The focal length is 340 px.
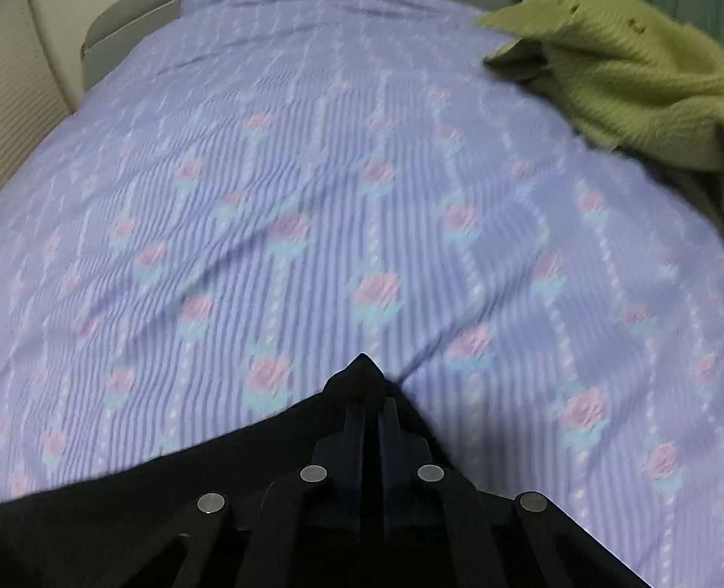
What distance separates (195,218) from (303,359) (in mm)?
139

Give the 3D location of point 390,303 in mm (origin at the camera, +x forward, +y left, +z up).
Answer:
(168, -14, -5)

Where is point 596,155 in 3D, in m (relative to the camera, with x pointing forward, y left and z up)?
(0.238, -0.215, 0.134)

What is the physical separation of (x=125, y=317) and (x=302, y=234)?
12.9 cm

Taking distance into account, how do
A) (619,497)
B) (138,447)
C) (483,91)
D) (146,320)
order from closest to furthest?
(619,497) < (138,447) < (146,320) < (483,91)

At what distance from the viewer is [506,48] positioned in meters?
0.338

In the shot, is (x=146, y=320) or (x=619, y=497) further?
(x=146, y=320)

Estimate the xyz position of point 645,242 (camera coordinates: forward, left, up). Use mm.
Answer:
(176, -202, 42)

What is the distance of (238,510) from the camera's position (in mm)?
63

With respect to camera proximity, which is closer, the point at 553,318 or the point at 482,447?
the point at 482,447

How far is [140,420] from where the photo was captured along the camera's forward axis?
0.144m

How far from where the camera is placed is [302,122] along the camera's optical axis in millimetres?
272

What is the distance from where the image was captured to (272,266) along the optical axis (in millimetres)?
187

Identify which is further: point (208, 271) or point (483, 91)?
point (483, 91)

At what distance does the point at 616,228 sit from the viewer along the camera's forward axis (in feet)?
0.604

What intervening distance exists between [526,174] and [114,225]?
33.2cm

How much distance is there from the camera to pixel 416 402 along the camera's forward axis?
141mm

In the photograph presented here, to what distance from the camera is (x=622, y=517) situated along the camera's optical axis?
3.73 inches

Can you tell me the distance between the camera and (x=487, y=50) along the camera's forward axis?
1.486 ft

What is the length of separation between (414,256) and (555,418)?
111mm

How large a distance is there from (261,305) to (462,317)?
0.341 feet

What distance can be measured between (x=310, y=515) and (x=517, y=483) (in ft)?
0.328

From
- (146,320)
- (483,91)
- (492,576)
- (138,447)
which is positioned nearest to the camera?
(492,576)
